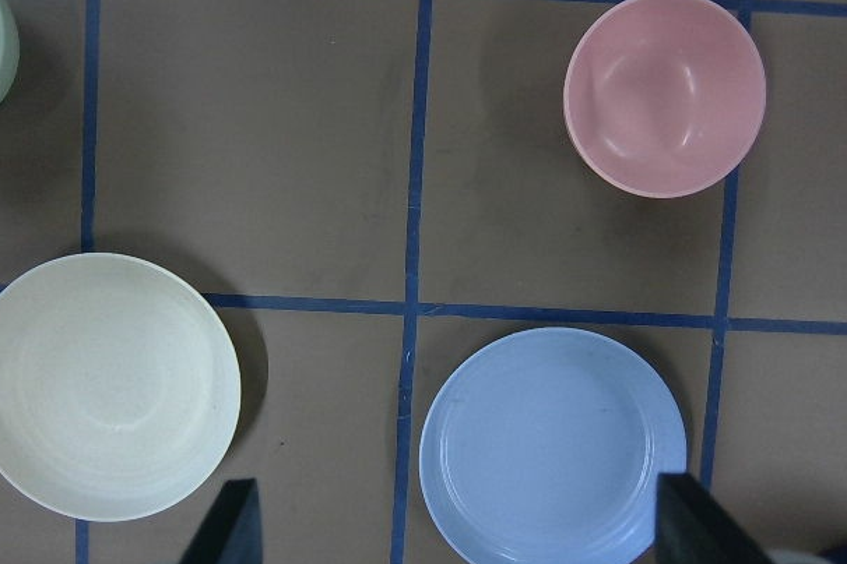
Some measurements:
Does aligning the hand with the pink plate at (x=664, y=85) involve moving right?
Yes.
What's the approach-axis offset to the pink plate at (x=664, y=85) from the fingertips?
0.331 m ahead.
Which vertical adjustment, up or down in the camera picture, aims the jaws straight at the pink plate at (x=664, y=85)?
Shift up.
Where is the blue plate at (x=549, y=437) left-right relative to the gripper fingers, and how far?
0.096 m to the right.
Going 0.48 m along the direction the fingers point: short of the blue plate at (x=549, y=437) still?
No.
